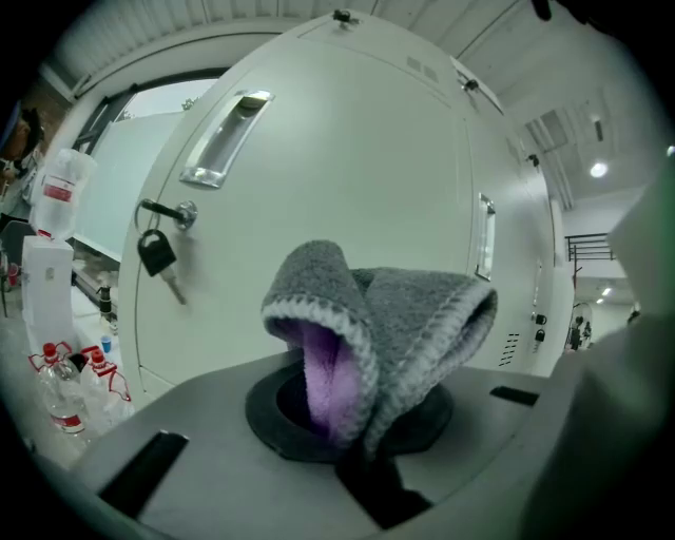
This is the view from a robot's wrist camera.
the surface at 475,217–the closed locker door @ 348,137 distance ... 16.3cm
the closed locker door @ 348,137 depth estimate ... 11.2cm
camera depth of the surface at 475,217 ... 14.8cm
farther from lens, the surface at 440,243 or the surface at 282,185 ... the surface at 440,243
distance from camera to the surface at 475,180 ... 15.2cm
